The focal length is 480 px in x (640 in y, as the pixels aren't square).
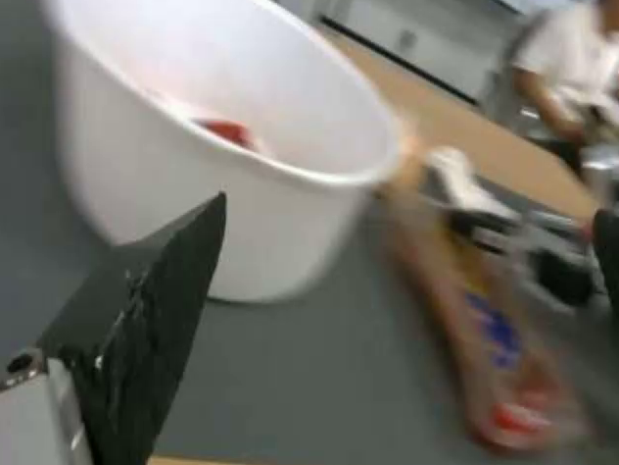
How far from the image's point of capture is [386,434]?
30.4 centimetres

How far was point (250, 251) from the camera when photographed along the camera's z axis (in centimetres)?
29.4

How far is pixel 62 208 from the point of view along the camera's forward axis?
31.5 cm

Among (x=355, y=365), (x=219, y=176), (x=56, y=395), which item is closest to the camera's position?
(x=56, y=395)

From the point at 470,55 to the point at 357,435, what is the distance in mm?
3243

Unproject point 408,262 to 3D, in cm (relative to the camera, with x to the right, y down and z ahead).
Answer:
(9.6, 2.1, 44.5)

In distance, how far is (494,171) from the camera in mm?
771

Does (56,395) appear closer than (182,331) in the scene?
Yes

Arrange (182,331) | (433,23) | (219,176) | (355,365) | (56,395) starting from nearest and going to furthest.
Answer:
(56,395) < (182,331) < (219,176) < (355,365) < (433,23)

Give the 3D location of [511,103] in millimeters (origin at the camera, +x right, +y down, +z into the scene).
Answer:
(876, -420, 1958)

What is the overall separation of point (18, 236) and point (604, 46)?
2.157 meters

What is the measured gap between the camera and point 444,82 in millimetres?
3232

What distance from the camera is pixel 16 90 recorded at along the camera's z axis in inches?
14.47

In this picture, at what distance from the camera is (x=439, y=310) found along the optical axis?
1.329ft

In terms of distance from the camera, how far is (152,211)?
0.896 feet

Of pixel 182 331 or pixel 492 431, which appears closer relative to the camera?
pixel 182 331

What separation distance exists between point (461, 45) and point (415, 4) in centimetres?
41.4

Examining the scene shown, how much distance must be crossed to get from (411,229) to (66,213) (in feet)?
0.924

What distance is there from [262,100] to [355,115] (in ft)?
0.307

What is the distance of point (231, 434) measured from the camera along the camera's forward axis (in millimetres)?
266

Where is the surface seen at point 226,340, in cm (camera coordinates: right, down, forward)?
(-5.0, 5.0, 30.6)

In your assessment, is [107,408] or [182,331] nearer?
[107,408]

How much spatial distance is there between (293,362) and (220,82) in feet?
0.690
